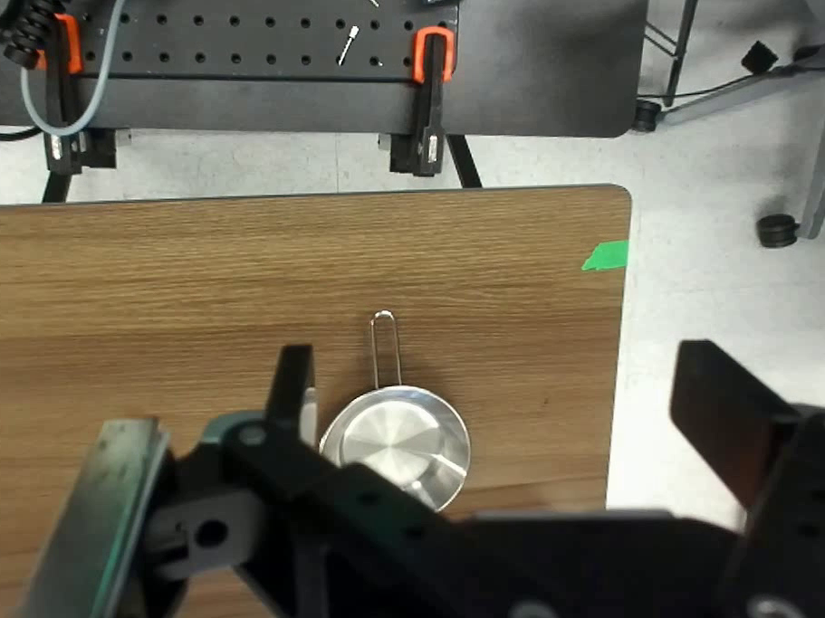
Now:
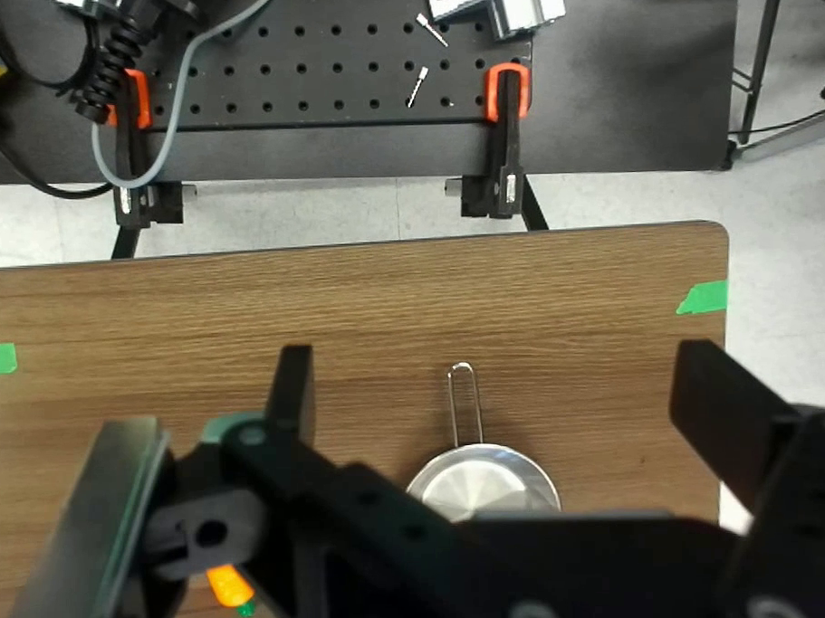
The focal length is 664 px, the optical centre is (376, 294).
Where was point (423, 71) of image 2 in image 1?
[353, 29]
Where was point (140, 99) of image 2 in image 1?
[71, 45]
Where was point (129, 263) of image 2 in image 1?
[61, 207]
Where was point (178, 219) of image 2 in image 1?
[111, 163]
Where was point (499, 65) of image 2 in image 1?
[426, 28]
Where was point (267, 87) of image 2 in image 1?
[200, 37]
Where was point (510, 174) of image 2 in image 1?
[432, 135]
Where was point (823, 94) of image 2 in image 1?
[744, 62]
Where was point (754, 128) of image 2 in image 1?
[678, 93]
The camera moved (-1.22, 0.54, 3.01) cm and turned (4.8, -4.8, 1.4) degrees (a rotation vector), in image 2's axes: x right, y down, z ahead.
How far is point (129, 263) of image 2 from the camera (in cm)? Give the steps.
In image 1: (61, 207)
Lens distortion: small
With the camera's turn undone = (61, 207) rotated by (-4.8, 4.8, -1.4) degrees = (127, 272)
Disparity in y = 272 − 263 = 9 px, too small to triangulate
Depth ≈ 49.8 cm
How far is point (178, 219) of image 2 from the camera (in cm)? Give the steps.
In image 1: (111, 163)
Lens distortion: small
With the camera's turn undone = (111, 163) rotated by (-4.8, 4.8, -1.4) degrees = (174, 228)
Disparity in y = 228 − 219 = 9 px, too small to triangulate
Depth ≈ 55.9 cm
